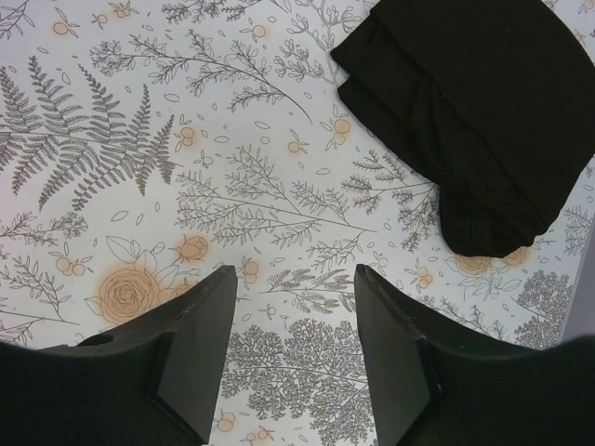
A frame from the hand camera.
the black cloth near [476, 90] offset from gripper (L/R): Right: 142 mm.
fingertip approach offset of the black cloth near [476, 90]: 186 mm.
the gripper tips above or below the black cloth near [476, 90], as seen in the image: Below.
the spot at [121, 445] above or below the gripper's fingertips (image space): Below.
